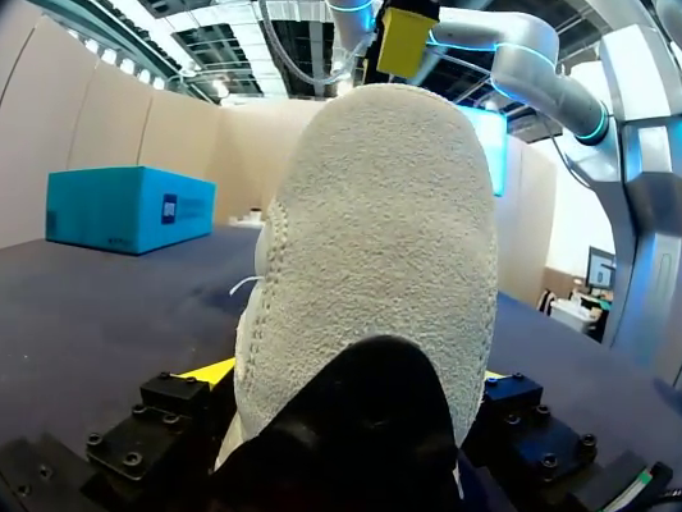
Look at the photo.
<question>Please report the distance between the lens and the spot at pixel (172, 251). In centimeters, please. Round it.</question>
<answer>41</answer>
<question>Please report the distance between the lens and the spot at pixel (182, 232). In centimeters, please. Round it.</question>
<answer>50</answer>
<question>Please report the distance between the lens and the spot at pixel (307, 440). In centimeters, please. Round it.</question>
<answer>5</answer>
<question>Please report the distance between the lens and the spot at pixel (158, 76). In centimeters, please. Round it.</question>
<answer>349</answer>
<question>Please report the distance between the lens and the spot at pixel (502, 232). In centimeters, please. Round it.</question>
<answer>214</answer>
<question>Please report the distance between the lens and the spot at pixel (216, 332). In centimeters, please. Round it.</question>
<answer>18</answer>
<question>Based on this photo, what's the distance between the spot at pixel (182, 232) and the spot at pixel (307, 440) (centimeters)? Round it.</question>
<answer>57</answer>
<question>Report the point-to-point distance between the spot at pixel (216, 332) and the spot at pixel (502, 232). In centimeters, please. Round it.</question>
<answer>251</answer>
